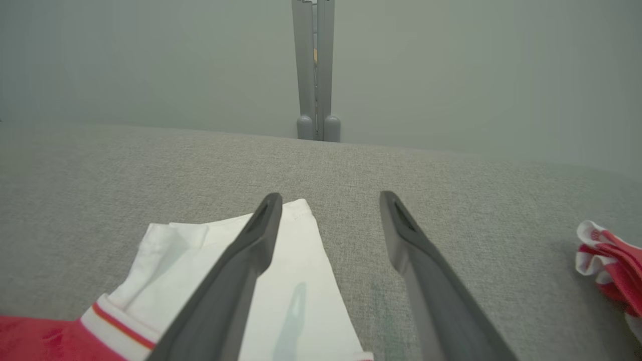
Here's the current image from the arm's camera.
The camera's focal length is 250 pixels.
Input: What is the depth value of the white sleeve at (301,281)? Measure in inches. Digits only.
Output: 6.5
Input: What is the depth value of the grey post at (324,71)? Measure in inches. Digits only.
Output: 20.9
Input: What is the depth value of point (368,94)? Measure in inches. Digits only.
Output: 21.8
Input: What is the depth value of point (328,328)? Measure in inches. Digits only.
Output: 5.7
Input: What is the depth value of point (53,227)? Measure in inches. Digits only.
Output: 7.6
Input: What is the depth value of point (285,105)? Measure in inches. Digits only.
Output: 23.3
